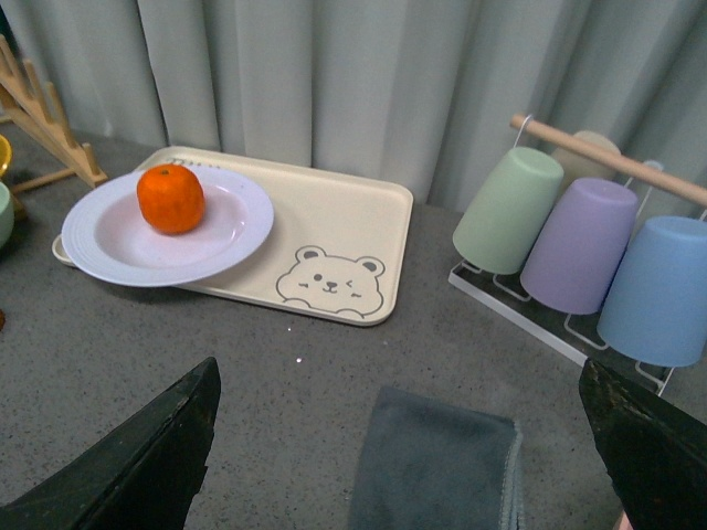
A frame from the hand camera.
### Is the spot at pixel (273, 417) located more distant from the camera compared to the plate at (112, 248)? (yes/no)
No.

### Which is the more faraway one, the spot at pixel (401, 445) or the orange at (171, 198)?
The orange at (171, 198).

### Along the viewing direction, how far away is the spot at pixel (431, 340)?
43.5cm.

